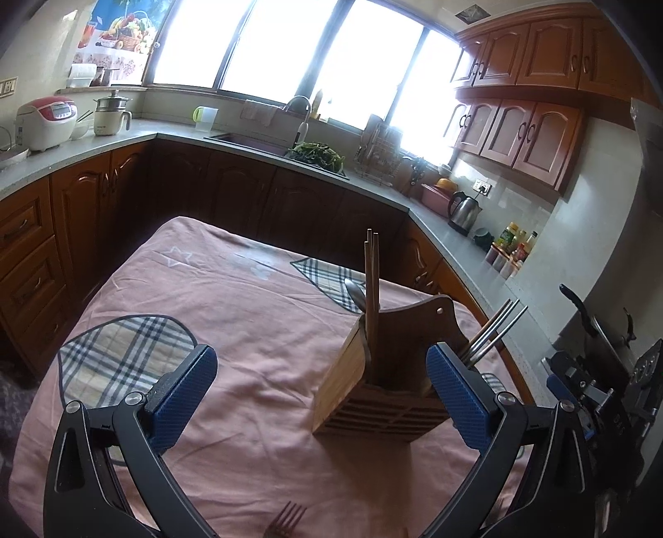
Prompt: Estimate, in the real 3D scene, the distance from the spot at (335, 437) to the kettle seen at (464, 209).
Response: ~56.5 in

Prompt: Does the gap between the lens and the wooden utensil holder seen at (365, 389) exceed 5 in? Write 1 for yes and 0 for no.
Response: 1

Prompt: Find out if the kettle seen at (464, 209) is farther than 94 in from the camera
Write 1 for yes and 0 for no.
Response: 0

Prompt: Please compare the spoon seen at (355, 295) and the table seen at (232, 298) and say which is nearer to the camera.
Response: the spoon

